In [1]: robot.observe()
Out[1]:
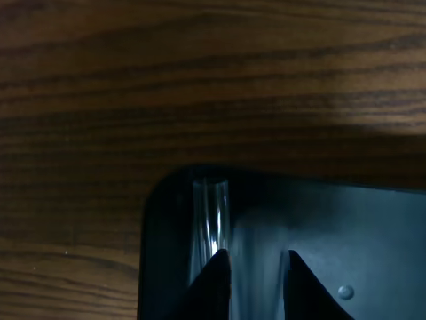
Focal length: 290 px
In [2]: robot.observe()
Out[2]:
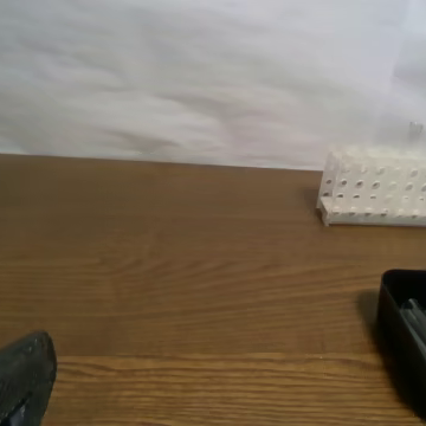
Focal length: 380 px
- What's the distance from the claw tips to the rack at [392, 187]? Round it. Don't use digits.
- seventeen inches
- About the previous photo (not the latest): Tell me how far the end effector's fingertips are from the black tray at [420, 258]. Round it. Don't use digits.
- four inches
